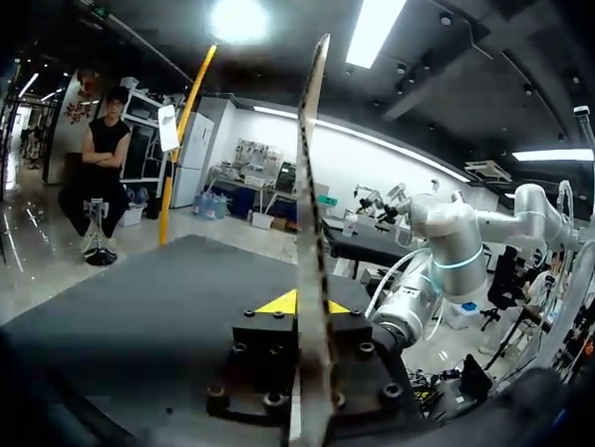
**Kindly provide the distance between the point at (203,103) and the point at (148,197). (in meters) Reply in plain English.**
Measured in 3D, the distance from the point at (203,103) to the point at (148,197) is 2.796 meters.

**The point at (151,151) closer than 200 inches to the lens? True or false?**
True.

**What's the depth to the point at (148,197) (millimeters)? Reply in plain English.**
The point at (148,197) appears at a camera distance of 2705 millimeters.

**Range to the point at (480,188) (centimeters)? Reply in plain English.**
In camera coordinates, the point at (480,188) has a depth of 450.1 centimeters.

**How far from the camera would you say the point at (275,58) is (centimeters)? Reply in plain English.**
The range from the camera to the point at (275,58) is 292.8 centimeters.

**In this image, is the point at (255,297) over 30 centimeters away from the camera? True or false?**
True.

